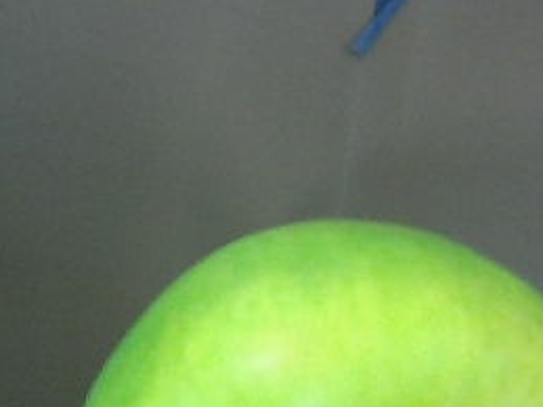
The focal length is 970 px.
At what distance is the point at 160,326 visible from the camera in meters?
0.133

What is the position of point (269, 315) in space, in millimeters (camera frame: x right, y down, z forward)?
(0, 15, 125)

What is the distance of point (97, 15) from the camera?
0.186 m

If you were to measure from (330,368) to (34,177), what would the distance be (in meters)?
0.090

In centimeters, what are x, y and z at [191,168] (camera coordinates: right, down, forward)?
(-1.5, -0.7, 19.0)

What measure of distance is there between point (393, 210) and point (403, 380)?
0.257 feet

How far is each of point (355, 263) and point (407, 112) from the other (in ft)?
0.224

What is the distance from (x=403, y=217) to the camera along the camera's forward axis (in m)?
0.194

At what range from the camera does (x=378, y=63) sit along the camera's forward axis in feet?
0.625

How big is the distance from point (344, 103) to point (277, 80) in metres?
0.014

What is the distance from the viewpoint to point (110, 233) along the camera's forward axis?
0.190 meters

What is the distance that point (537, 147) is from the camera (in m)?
0.195

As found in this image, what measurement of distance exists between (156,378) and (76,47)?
8.2cm

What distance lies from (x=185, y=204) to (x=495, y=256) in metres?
0.063

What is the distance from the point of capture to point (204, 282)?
13.5 cm

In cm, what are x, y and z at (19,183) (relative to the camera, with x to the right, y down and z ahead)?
(-4.8, -0.4, 18.8)

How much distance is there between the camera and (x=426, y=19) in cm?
19.0

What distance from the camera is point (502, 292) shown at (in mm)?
133
